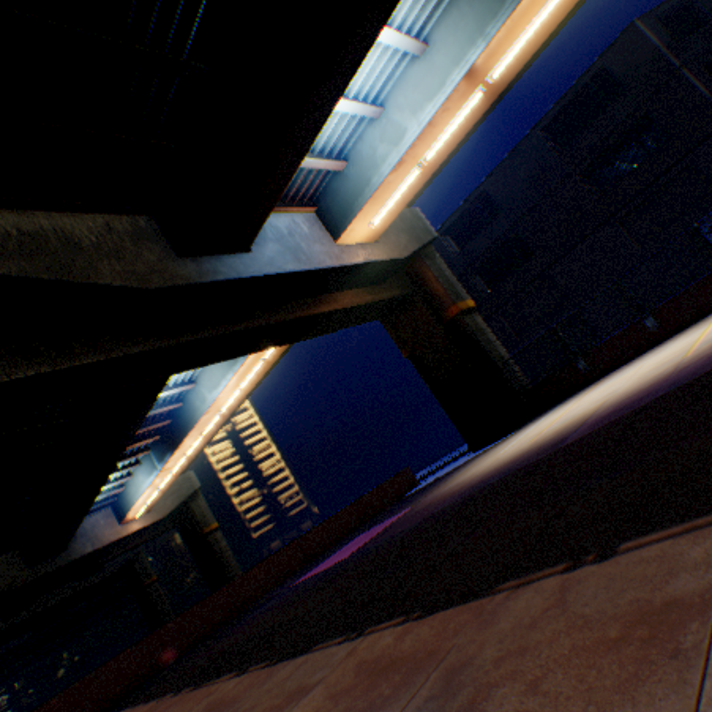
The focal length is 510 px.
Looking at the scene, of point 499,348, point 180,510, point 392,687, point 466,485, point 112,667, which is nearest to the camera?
point 392,687

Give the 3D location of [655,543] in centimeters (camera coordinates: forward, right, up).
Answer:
(260, 154, -97)

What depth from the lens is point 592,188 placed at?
25.7m

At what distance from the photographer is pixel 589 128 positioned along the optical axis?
80.5 ft

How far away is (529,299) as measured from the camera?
28270 millimetres

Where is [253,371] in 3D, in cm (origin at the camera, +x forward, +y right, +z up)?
(2117, -434, -68)

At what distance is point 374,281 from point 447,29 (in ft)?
25.3

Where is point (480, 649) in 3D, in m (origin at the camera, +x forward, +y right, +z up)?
(2.64, 0.66, -1.56)

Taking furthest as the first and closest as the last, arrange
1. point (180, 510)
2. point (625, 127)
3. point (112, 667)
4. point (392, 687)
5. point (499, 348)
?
point (180, 510) > point (625, 127) > point (499, 348) > point (112, 667) > point (392, 687)

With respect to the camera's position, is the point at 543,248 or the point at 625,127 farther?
the point at 543,248

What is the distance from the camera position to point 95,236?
10413mm

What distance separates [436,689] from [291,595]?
9161 mm

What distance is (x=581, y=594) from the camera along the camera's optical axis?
2554 mm

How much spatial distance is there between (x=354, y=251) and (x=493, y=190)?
50.9ft

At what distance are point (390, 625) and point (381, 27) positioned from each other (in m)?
9.58

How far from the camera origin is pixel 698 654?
164cm

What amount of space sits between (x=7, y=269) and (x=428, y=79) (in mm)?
10120

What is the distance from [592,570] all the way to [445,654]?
3.12 feet

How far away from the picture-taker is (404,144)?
13257 mm

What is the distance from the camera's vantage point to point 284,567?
1671 centimetres

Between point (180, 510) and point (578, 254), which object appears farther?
point (180, 510)

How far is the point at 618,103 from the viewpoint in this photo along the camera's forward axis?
2360cm

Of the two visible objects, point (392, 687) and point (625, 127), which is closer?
point (392, 687)
